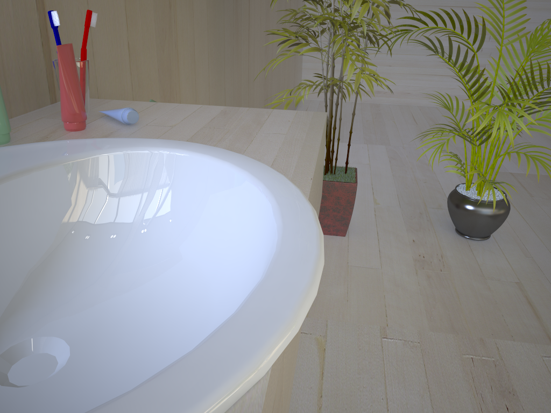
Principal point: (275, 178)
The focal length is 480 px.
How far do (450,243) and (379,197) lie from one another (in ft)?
1.78

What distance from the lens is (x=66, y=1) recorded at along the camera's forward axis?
3.12ft

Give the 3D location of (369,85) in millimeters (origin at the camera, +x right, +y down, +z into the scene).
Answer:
(345, -339, 1739)

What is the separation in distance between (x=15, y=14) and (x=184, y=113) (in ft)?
1.06

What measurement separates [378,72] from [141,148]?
567 cm

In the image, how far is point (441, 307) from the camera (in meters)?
1.63

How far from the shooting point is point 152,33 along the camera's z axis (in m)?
1.38

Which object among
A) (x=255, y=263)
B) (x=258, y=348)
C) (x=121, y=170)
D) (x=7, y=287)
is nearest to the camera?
(x=258, y=348)

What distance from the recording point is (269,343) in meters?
0.29

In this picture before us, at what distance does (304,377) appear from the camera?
1316 mm

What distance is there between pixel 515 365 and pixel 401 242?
75cm

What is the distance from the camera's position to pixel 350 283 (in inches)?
69.1

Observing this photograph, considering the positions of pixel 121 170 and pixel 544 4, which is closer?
pixel 121 170

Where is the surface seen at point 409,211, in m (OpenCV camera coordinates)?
(0.67, 0.17, 2.37)

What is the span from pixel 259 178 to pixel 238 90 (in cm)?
205

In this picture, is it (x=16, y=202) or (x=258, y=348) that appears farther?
(x=16, y=202)

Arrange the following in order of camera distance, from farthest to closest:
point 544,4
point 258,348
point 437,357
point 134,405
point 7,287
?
point 544,4 → point 437,357 → point 7,287 → point 258,348 → point 134,405

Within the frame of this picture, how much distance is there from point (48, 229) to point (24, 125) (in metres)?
0.28

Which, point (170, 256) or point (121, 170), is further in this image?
point (121, 170)

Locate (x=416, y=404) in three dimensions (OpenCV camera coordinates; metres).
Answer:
(0.37, 0.59, 1.24)

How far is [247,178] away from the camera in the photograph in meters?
0.56

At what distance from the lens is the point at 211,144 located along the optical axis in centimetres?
71

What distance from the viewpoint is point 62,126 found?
2.55 ft
